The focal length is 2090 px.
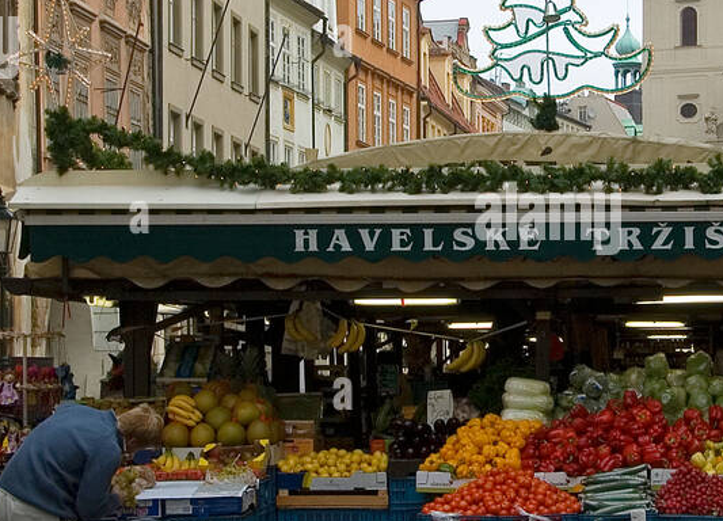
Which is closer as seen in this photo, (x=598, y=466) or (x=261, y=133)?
(x=598, y=466)

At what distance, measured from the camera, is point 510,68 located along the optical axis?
17.3m

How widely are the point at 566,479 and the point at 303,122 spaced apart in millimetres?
51896

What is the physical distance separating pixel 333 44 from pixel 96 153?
52958mm

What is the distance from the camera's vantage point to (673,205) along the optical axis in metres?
11.9

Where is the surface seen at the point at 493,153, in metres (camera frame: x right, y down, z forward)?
(0.87, -0.70, 13.80)

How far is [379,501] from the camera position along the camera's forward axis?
1155 cm

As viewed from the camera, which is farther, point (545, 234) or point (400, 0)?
point (400, 0)

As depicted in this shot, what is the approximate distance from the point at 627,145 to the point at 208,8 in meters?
38.9

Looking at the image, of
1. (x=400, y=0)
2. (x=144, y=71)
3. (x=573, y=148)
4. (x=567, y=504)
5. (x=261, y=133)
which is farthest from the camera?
(x=400, y=0)

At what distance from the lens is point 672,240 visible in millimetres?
11906

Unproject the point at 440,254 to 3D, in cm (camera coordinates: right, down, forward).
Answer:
(45, -4, 1210)

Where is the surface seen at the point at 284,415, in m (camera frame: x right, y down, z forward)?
(-0.49, 1.00, 13.51)

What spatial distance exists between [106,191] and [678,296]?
359cm

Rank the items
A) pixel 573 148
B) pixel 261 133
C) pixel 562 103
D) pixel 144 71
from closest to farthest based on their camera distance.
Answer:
1. pixel 573 148
2. pixel 562 103
3. pixel 144 71
4. pixel 261 133

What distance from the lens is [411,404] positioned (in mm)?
13257

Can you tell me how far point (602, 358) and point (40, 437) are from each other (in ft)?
18.4

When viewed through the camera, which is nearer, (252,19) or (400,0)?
(252,19)

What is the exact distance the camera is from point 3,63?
112ft

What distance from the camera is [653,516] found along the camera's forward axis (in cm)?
1093

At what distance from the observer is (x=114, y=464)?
411 inches

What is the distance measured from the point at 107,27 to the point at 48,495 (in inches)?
1287

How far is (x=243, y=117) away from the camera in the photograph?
55159 mm
